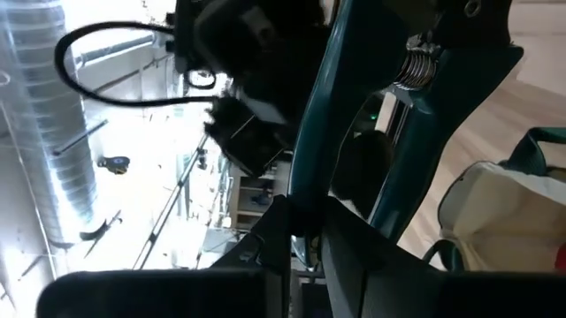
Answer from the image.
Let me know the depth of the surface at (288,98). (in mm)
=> around 153 mm
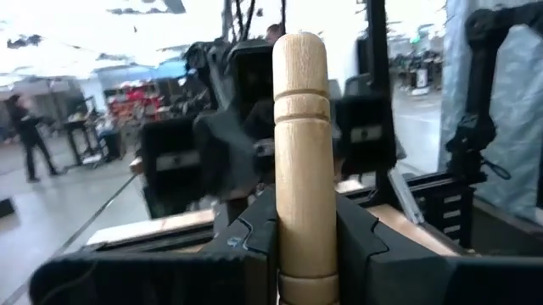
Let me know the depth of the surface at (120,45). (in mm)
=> around 4578 mm
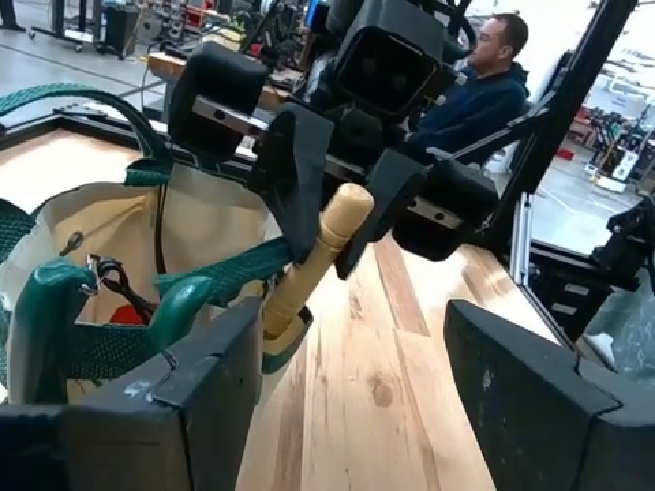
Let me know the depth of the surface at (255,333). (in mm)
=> around 95 mm
